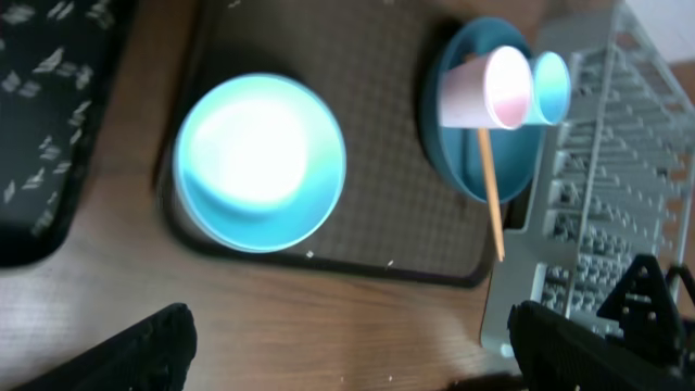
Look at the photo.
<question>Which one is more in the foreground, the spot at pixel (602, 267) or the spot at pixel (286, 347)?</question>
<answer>spot at pixel (286, 347)</answer>
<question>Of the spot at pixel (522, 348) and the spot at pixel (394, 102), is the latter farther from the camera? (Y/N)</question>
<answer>Y</answer>
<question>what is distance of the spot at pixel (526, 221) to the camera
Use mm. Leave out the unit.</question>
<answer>468</answer>
